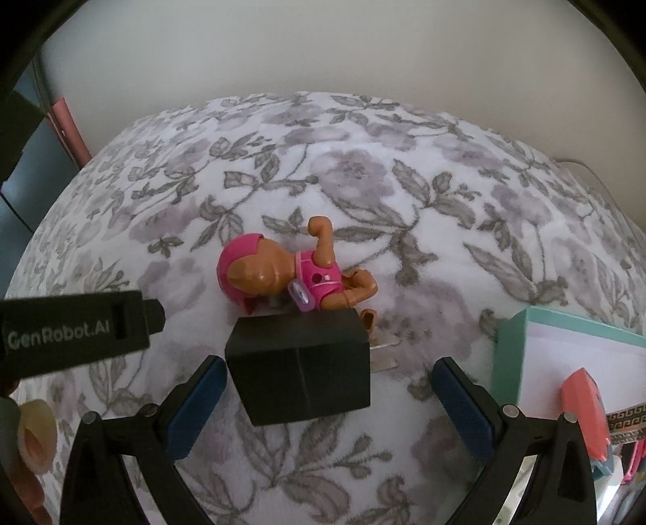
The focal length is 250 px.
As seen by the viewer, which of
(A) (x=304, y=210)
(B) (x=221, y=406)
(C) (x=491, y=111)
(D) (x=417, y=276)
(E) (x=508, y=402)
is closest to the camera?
(E) (x=508, y=402)

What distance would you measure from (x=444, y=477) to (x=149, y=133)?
1.955ft

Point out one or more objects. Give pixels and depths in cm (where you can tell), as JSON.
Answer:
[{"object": "teal-rimmed white box", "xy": [565, 335]}, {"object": "pale wall", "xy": [323, 53]}, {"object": "black plug adapter", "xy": [301, 370], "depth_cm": 8.1}, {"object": "floral blanket", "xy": [363, 182], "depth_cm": 17.5}]

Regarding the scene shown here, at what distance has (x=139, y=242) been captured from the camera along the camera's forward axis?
0.168 meters

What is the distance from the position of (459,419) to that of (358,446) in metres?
0.048

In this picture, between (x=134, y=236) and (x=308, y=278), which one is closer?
(x=308, y=278)

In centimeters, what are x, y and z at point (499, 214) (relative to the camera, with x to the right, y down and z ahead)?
(13.3, -5.4, 15.4)

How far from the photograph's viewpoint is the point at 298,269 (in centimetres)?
11.4

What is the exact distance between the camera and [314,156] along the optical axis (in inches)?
7.71

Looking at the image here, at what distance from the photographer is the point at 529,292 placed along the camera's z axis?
0.399 feet

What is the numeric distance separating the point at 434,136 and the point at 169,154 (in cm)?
32.0

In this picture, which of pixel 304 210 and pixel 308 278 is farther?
pixel 304 210

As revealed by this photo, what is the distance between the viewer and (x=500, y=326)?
10.9 centimetres

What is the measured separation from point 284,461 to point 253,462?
16 mm

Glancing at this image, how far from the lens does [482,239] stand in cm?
14.4

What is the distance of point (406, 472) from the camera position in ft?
0.287

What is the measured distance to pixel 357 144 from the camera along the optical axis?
202 mm

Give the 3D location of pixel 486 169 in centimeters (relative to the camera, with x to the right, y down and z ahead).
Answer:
(15.1, -10.9, 18.1)
